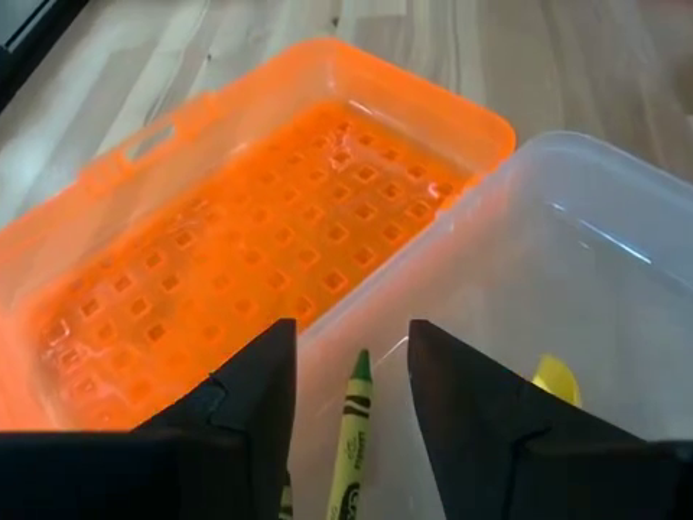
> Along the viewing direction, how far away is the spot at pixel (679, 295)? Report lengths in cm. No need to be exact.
17
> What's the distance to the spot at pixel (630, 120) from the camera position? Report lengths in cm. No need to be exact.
23
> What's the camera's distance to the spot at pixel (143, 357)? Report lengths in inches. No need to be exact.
7
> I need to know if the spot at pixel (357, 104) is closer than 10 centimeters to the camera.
no
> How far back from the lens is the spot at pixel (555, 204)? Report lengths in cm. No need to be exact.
20
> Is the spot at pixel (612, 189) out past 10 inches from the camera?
no
